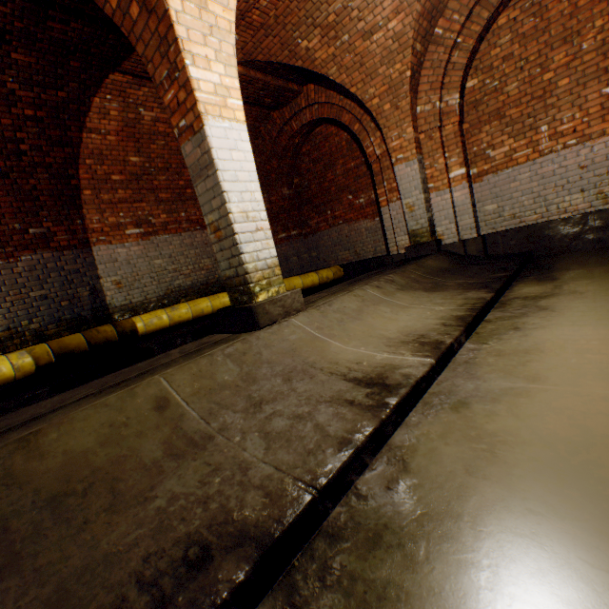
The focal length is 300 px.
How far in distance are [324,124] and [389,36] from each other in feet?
9.94

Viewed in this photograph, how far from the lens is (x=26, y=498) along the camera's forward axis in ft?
4.25

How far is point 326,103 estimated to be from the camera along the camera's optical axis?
23.0 feet

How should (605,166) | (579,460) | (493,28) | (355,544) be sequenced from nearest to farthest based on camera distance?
1. (355,544)
2. (579,460)
3. (605,166)
4. (493,28)

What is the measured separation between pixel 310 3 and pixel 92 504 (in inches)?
259

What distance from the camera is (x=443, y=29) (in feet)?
16.7

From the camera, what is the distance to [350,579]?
37.3 inches

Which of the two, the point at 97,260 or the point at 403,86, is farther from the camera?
the point at 97,260

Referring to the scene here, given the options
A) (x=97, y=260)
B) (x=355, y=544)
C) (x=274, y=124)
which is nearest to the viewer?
(x=355, y=544)

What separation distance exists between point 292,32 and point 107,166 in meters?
4.33

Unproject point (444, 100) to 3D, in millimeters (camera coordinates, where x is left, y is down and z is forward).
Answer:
(-2530, -3679, 5488)

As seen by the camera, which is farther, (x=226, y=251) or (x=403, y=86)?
(x=403, y=86)

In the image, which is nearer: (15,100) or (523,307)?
(523,307)

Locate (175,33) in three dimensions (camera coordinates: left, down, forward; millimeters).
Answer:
(1023, -2148, 2416)

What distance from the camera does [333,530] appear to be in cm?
113

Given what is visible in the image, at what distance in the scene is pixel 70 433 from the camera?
157 centimetres

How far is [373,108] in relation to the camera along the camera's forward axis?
5.84 meters

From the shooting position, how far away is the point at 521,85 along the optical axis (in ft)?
16.4

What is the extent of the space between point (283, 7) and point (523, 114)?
427 cm

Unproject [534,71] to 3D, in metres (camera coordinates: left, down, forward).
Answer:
(-3.67, -3.72, 4.87)

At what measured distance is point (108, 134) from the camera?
233 inches

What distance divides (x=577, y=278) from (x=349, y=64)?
16.6 feet

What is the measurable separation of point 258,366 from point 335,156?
285 inches
